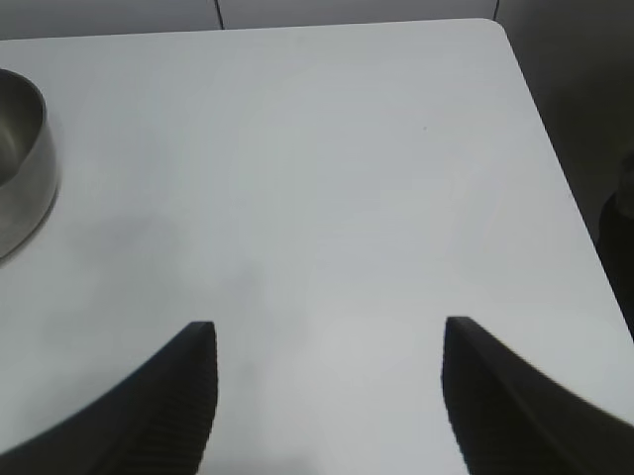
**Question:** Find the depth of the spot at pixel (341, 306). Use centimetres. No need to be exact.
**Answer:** 38 cm

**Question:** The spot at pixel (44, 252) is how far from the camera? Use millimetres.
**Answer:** 415 mm

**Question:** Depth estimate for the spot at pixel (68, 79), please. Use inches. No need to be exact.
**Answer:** 22 in

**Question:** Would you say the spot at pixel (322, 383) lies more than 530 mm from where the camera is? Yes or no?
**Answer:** No

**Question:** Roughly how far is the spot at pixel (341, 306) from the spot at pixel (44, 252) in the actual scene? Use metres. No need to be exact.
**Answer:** 0.24 m

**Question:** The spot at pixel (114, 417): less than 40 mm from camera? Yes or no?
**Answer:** No

